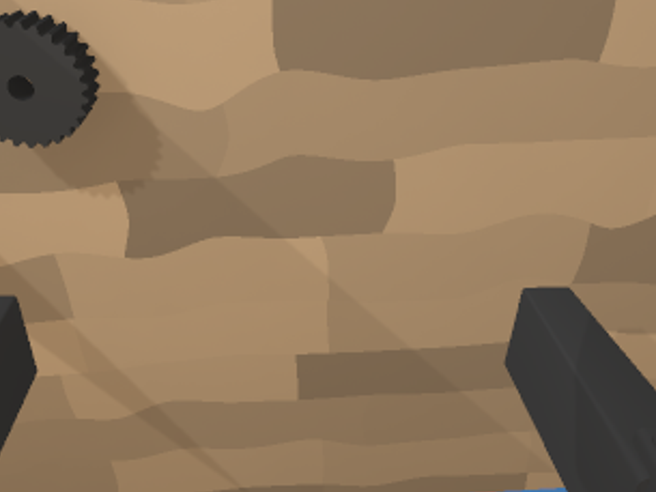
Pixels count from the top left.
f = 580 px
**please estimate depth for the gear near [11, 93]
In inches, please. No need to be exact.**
7 in

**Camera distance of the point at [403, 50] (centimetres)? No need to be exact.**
20 cm

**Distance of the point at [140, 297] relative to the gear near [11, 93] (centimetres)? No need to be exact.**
11 cm

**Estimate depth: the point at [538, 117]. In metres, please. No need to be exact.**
0.22 m

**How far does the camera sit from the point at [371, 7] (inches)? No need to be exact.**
7 in

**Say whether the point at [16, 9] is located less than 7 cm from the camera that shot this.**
nope

